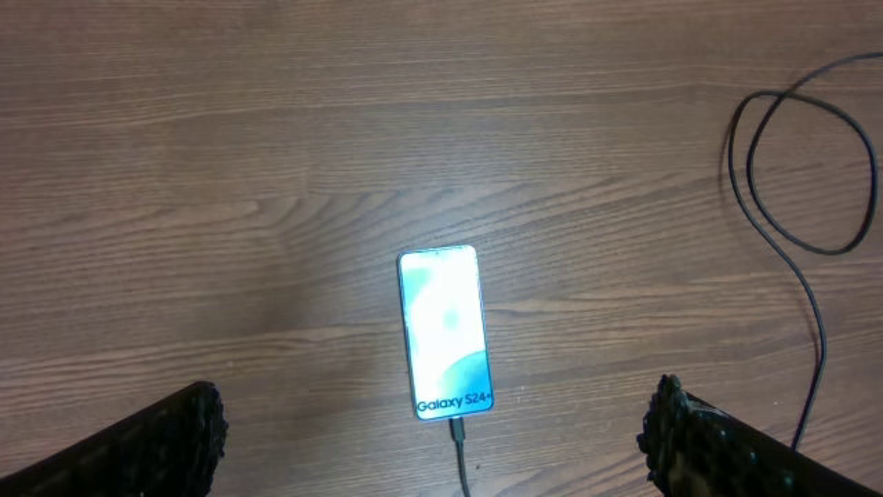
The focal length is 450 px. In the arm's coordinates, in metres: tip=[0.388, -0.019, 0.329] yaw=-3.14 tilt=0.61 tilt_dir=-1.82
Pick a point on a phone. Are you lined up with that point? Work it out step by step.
Phone: pixel (443, 309)
Where the gripper would land if it went straight down: (379, 332)
Offset right in the image ≈ 0.059 m
Offset up in the image ≈ 0.021 m
Image right, in the arm's axes = (cos(yaw), sin(yaw)) = (cos(-3.14), sin(-3.14)) = (-1.000, -0.002)
Image up, in the arm's axes = (-sin(yaw), cos(yaw)) = (0.002, -1.000)
Move = offset right × image right + offset up × image up = 0.059 × (-1.000, -0.002) + 0.021 × (0.002, -1.000) = (-0.059, -0.021) m
Target = tip + move = (0.388, -0.019) + (-0.059, -0.021) = (0.329, -0.040) m
Length of the move = √((-0.059)² + (-0.021)²) = 0.063 m
Lined up (within 0.02 m)? 0.063 ≥ 0.02, so no
